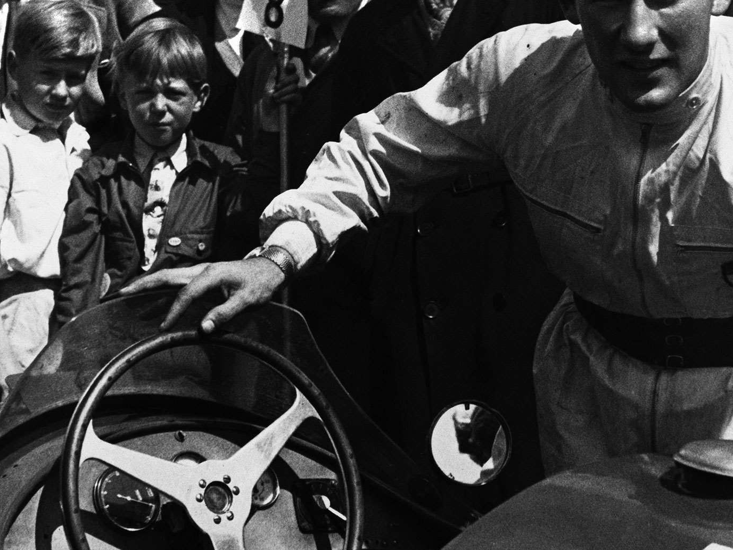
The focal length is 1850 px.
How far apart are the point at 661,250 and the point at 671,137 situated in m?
0.19

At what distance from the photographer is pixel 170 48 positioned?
5.04 meters

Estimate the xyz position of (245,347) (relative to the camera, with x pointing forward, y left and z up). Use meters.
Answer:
(3.07, 0.20, -0.12)

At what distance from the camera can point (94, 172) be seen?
5.01 metres

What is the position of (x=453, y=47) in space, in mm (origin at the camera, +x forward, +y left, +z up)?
(4607, -217, 566)

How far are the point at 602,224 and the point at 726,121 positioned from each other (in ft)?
0.97

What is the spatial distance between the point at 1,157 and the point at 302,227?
82.5 inches

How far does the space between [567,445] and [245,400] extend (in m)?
0.68

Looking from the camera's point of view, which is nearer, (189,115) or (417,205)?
(417,205)

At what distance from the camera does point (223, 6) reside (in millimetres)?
5804

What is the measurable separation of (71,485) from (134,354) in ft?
0.82

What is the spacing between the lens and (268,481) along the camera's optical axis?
3159 mm

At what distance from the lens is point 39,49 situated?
5.20 m

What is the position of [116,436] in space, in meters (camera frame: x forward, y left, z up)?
(3.00, 0.41, -0.26)

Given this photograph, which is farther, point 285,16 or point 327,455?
point 285,16

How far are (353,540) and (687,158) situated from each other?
87 centimetres

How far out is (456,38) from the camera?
15.1 feet

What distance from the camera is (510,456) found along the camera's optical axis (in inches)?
139

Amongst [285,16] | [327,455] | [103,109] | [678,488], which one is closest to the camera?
[678,488]

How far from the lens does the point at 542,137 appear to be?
11.0 ft

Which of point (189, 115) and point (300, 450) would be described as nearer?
point (300, 450)

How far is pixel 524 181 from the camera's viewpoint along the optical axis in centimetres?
342

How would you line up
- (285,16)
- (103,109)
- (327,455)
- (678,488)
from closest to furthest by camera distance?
(678,488) → (327,455) → (285,16) → (103,109)
